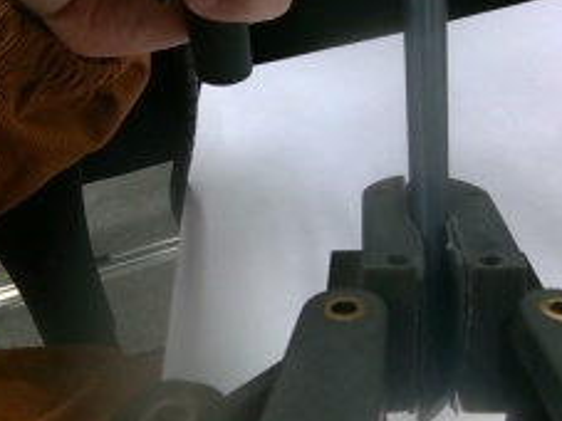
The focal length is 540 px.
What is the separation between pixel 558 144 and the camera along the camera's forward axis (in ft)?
1.009

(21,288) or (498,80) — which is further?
(21,288)

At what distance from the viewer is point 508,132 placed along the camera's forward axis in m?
0.333

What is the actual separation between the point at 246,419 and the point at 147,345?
1.191 meters

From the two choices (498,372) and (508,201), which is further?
(508,201)

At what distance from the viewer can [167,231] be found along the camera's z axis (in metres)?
1.521

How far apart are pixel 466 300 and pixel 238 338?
0.198 metres

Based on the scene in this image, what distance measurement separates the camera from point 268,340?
25.6 cm

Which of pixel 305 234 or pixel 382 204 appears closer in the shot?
pixel 382 204

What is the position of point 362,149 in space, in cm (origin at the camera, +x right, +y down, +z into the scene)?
(5.6, -4.1, 36.3)

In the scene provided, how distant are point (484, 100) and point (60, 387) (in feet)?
1.187

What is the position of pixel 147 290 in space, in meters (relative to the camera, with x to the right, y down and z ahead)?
(-0.304, 0.187, 1.340)

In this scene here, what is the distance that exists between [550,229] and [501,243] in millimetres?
206

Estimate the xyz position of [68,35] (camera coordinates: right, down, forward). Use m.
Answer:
(-0.096, -0.080, 0.263)

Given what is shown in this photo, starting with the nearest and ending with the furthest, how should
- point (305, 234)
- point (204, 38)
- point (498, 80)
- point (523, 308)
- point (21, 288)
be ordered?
point (523, 308) → point (204, 38) → point (305, 234) → point (498, 80) → point (21, 288)

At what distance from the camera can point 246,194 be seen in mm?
360

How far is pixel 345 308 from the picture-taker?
0.238 feet

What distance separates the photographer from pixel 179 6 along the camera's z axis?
24.9 cm

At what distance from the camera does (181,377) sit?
255mm

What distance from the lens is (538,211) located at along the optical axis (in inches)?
10.55

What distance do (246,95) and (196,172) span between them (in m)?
0.117

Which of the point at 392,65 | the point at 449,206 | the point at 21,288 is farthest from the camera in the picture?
the point at 21,288

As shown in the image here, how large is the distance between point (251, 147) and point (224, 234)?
99mm
